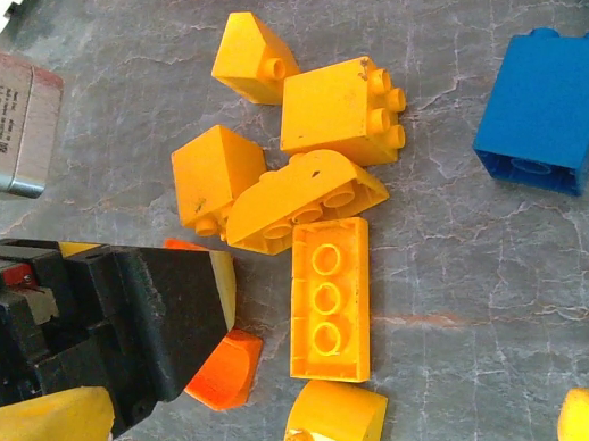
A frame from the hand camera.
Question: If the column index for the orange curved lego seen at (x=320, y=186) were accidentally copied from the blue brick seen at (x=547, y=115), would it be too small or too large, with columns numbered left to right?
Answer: Too large

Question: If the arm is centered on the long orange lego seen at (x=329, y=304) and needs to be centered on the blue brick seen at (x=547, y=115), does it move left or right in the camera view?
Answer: Right

